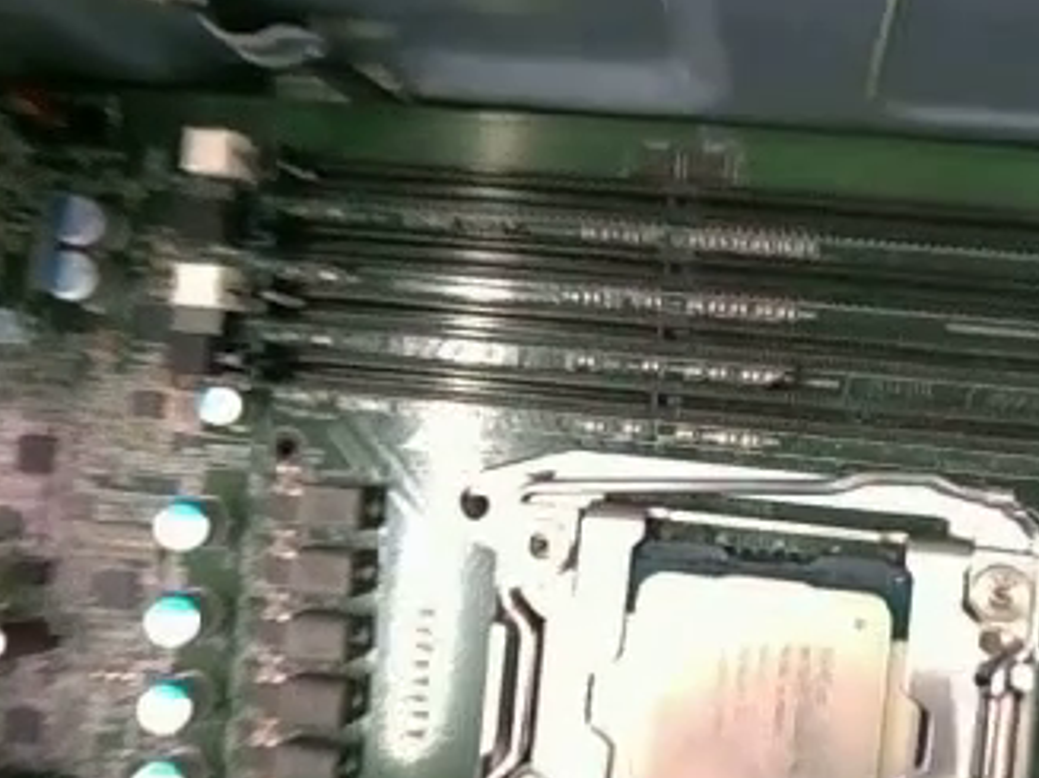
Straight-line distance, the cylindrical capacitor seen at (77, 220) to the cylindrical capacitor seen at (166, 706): 78 mm.
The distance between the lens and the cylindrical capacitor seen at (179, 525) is 196 mm.
